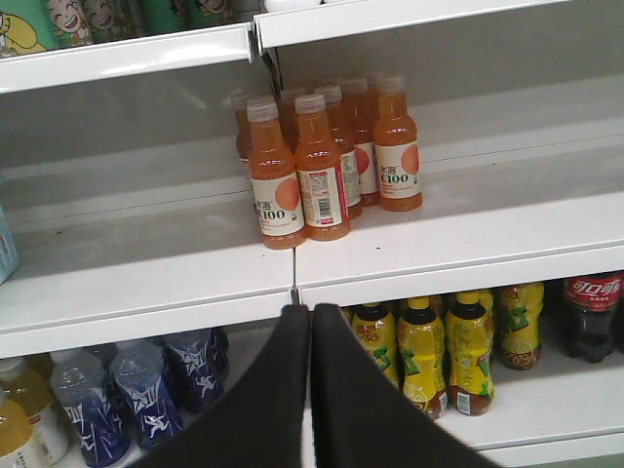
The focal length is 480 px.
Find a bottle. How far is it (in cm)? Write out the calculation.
Position in the image: (395, 129)
Edges: (389, 77), (403, 209)
Span in pixels = sqrt((403 - 389)**2 + (209 - 77)**2) = 133 px
True span ~ 19.4 cm
Distance from the camera = focal length * true span / span in pixels = 480 * 19.4 / 133 = 70.0 cm
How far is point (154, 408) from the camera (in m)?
0.71
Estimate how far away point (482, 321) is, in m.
0.68
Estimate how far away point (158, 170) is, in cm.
86.4
